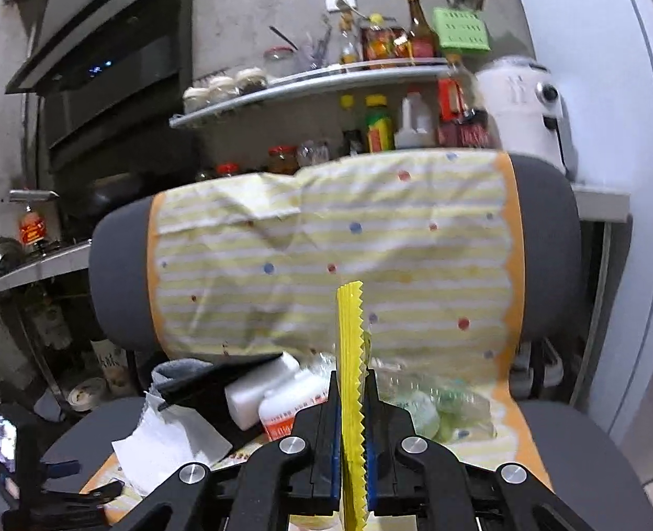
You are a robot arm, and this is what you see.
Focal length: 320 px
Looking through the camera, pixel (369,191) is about 42.5 centimetres away.
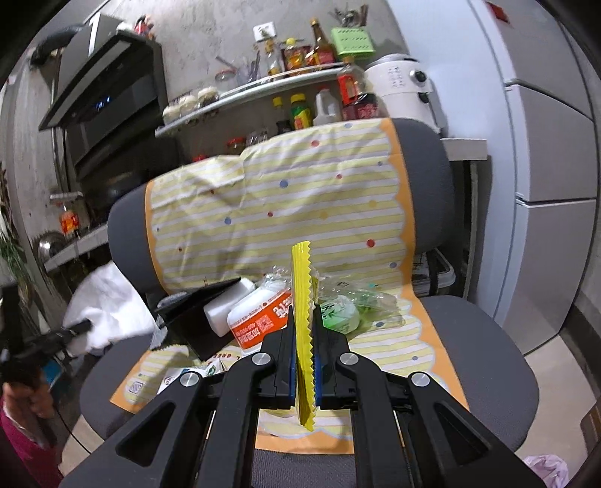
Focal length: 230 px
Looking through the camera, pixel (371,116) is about 53.8 centimetres away.
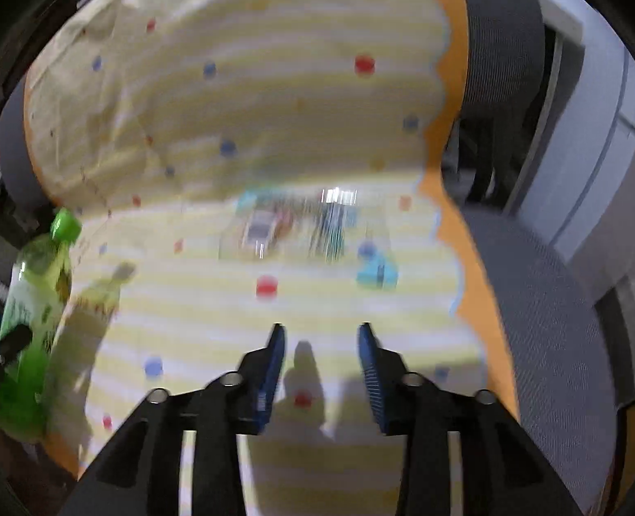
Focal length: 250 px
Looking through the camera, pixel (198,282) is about 18.0 centimetres away.
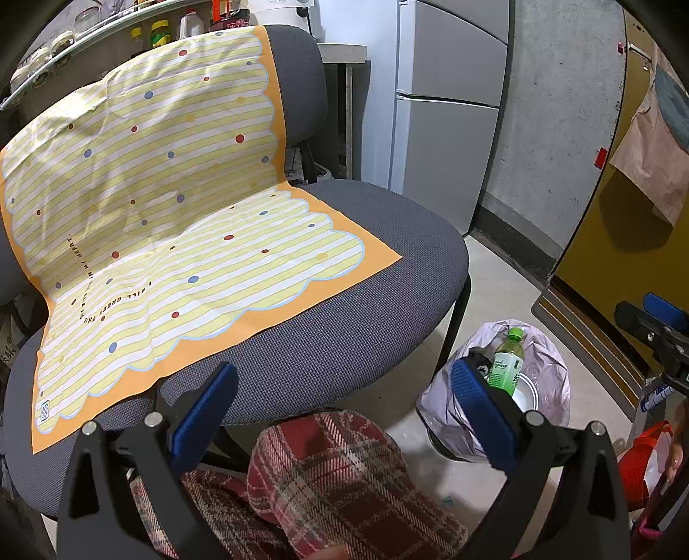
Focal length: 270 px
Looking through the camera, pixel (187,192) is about 38.1 centimetres away.
